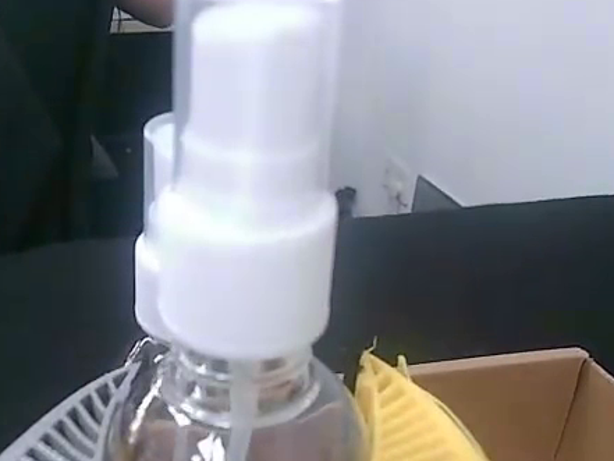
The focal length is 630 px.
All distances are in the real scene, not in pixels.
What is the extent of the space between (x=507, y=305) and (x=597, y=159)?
596 millimetres

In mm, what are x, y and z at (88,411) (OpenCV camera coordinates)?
(-36, 30, 99)

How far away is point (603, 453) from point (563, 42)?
2.697 feet

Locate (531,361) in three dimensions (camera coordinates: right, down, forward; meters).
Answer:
(0.072, 0.043, 0.214)

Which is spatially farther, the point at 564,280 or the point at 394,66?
the point at 394,66

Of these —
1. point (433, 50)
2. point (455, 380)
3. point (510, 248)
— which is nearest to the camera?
point (455, 380)

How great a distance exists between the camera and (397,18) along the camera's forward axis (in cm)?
138.7

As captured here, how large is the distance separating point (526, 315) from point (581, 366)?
0.140m

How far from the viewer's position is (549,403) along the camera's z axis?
22.2cm

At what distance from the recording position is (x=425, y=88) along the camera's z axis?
131.4 centimetres

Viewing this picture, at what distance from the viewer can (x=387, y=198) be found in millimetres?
1536

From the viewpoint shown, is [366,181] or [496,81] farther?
[366,181]

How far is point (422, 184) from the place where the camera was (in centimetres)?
135.6

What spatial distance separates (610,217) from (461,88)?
75.2cm

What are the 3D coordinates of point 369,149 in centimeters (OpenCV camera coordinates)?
(15.2, -19.8, 159.3)

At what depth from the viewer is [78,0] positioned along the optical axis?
0.535 metres

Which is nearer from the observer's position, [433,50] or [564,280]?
[564,280]

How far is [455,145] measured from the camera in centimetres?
123.0

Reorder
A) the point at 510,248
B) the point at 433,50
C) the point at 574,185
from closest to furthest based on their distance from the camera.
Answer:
the point at 510,248 < the point at 574,185 < the point at 433,50

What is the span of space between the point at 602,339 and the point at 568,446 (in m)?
0.125

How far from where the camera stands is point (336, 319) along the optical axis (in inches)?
13.18

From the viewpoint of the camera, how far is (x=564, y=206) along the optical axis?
494 mm

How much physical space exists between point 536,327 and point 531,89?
73.6 cm
